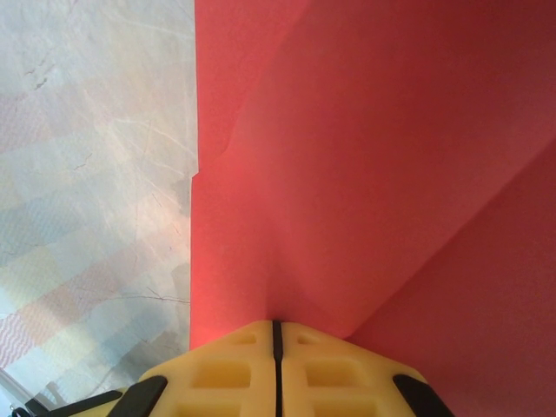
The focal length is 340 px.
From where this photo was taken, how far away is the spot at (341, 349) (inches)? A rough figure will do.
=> about 3 in
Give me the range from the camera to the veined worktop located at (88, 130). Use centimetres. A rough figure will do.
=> about 10 cm
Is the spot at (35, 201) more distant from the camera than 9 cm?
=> yep
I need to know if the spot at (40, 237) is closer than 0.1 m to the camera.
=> nope
